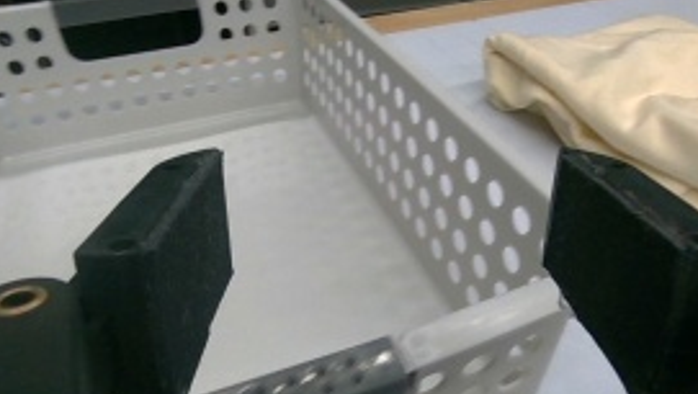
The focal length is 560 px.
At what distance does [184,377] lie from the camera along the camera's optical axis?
3.30 inches

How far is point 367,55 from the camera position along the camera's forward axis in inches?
10.36

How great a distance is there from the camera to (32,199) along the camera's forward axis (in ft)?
0.993

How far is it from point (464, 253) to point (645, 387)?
0.421 feet

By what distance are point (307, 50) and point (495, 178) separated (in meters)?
0.205

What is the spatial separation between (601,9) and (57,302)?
0.568m

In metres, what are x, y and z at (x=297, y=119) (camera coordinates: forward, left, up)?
(0.362, 0.033, 0.049)

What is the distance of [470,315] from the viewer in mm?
122

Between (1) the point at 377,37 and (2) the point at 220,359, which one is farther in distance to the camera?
(1) the point at 377,37

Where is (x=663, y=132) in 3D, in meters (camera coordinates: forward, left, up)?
(0.272, -0.154, 0.031)

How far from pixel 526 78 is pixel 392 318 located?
0.191m

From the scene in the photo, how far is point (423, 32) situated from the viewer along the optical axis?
0.490m

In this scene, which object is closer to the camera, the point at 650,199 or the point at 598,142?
the point at 650,199

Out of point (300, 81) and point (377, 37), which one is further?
point (300, 81)

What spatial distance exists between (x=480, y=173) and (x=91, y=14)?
0.244 metres

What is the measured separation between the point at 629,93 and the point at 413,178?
15.5 cm

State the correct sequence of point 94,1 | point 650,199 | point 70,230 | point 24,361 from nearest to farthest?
point 24,361 → point 650,199 → point 70,230 → point 94,1

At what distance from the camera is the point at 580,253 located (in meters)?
0.096

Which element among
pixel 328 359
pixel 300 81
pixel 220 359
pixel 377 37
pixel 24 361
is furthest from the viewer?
pixel 300 81

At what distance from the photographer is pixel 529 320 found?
121 mm

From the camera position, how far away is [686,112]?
27.6cm

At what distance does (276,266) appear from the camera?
25.4 cm

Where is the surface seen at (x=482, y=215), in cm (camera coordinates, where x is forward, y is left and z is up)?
(19.0, -4.6, -0.6)
